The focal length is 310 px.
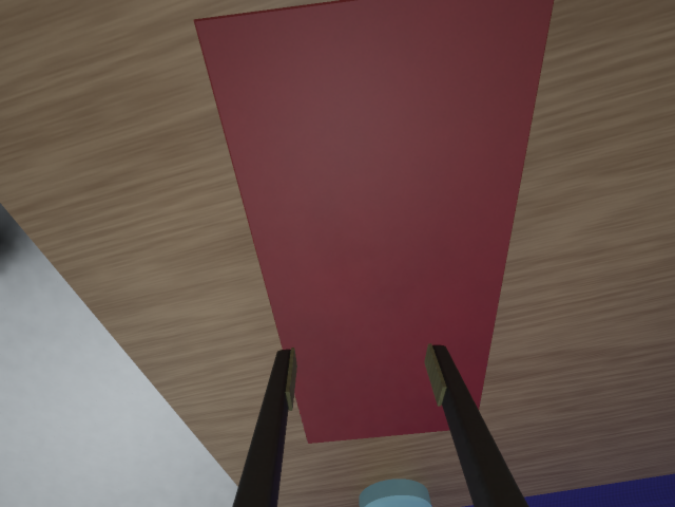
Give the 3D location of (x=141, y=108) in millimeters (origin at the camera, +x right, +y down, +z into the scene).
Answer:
(-110, -82, 172)

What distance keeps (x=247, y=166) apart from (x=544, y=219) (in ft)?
0.659

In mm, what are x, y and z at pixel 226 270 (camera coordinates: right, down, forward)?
(-82, 13, 225)

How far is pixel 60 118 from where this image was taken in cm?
17.3

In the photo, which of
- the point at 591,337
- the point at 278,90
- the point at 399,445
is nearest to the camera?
the point at 278,90

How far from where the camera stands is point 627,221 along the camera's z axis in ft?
0.705

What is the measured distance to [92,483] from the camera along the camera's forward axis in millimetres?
1836

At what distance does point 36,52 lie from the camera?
0.158 meters

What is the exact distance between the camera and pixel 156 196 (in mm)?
197

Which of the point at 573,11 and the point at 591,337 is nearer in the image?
the point at 573,11

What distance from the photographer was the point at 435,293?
15.9 centimetres

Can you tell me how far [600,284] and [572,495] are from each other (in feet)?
1.402

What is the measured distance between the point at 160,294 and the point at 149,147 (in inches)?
4.30

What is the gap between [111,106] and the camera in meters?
0.171

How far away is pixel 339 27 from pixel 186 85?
0.346 ft

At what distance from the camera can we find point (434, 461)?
35.7 centimetres

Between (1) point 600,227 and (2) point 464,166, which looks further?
(1) point 600,227
